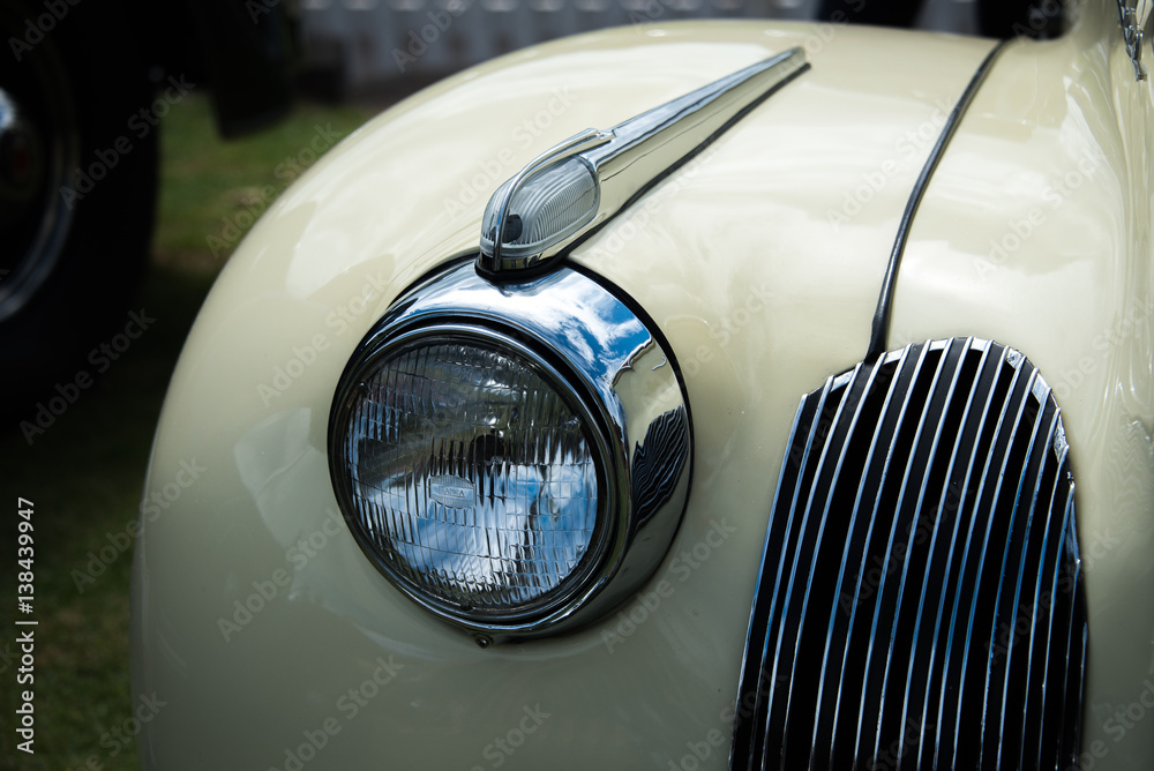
foreground pick, the point at (435, 507) vs the point at (405, 225): point at (435, 507)
camera-to-chrome headlight bezel at (589, 386) distance (m): 0.83
Distance (the chrome headlight bezel at (589, 386), the headlight lens at (512, 451)) (m): 0.06
estimated 3D distance, the point at (592, 663) to the point at (435, 507) (m): 0.13
Distance (the point at (562, 547), the point at (405, 225)) (m): 0.27
